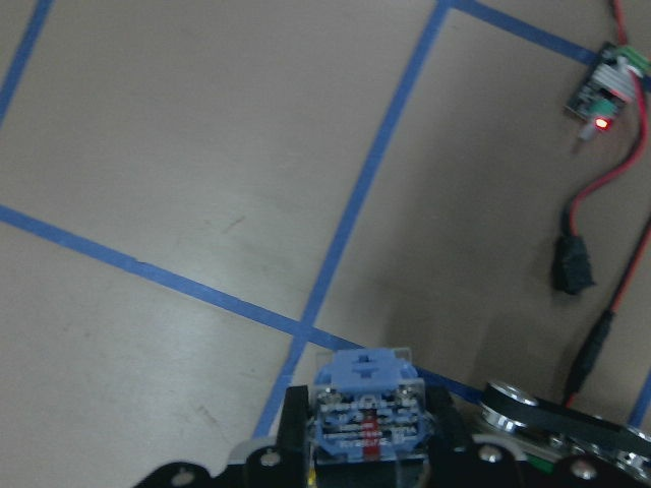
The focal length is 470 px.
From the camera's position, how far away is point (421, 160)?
314 mm

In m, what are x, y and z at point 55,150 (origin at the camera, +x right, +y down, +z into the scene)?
(-0.179, -0.062, 0.309)

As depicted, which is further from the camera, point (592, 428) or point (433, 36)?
point (433, 36)

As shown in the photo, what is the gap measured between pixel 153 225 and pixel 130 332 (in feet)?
0.242

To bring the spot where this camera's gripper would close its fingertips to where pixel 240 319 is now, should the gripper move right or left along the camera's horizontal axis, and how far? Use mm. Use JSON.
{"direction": "left", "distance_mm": 71}

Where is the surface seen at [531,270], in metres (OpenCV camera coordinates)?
(0.137, 0.017, 0.319)

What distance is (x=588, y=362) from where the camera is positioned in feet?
1.039

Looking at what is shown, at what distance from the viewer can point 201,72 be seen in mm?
309

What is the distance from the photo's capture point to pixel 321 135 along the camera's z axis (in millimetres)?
312

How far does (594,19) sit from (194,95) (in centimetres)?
26.9

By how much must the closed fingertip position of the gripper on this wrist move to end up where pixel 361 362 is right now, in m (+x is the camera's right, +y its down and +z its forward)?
(-0.001, -0.017, 0.001)

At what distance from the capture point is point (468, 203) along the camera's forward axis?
31.6cm

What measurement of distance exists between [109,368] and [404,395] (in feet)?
0.798

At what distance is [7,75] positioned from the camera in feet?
1.005

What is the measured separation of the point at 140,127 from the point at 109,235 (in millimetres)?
74

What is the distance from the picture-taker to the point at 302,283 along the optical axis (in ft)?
1.038

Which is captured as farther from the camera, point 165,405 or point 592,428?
point 165,405

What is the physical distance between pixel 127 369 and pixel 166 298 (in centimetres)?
5.5

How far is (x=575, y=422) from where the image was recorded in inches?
10.39

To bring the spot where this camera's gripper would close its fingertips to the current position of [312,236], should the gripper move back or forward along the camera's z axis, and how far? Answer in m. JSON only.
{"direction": "forward", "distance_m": 0.155}

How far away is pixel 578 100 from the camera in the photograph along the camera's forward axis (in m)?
0.308

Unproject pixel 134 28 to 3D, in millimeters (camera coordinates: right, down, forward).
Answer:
(-126, -142, 307)

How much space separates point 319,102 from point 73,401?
259 mm

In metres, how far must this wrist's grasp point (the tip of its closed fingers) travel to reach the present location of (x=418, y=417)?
0.027

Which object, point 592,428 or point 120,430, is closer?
point 592,428
